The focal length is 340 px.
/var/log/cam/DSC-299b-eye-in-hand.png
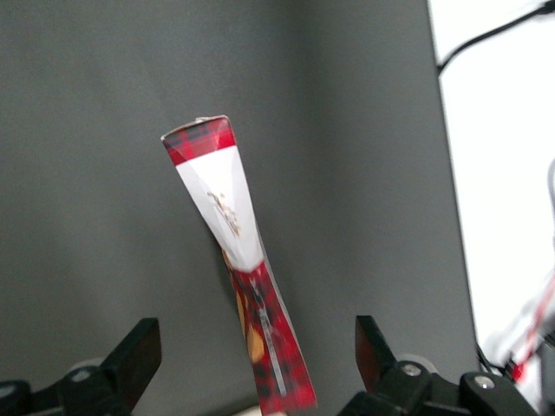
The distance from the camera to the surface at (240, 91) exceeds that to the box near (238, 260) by 8.2 centimeters.
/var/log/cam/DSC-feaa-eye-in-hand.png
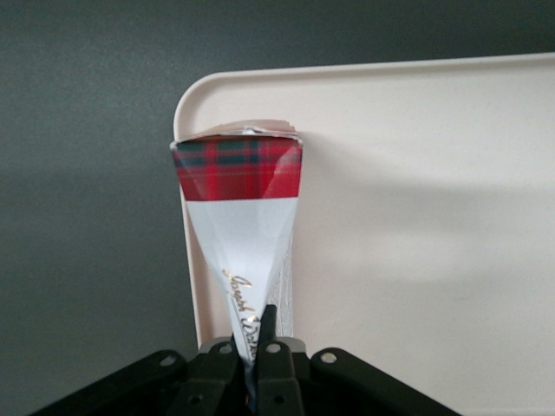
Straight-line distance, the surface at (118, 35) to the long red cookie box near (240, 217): 17.7 centimeters.
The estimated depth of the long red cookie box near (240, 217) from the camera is 11.6 centimeters.
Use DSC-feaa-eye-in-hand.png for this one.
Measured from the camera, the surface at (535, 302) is 23.9 centimeters away.
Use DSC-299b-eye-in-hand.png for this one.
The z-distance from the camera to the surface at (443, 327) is 36.4 centimeters.
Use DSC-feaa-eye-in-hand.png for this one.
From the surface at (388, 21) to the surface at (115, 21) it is 17.2 centimeters.
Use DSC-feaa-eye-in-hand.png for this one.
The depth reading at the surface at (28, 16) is 21.5 centimeters.
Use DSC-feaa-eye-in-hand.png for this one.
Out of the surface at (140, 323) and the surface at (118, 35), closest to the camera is the surface at (118, 35).
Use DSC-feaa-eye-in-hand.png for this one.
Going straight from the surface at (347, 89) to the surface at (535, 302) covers 20.1 centimeters.
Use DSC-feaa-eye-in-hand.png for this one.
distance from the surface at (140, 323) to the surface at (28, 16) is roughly 22.0 centimeters
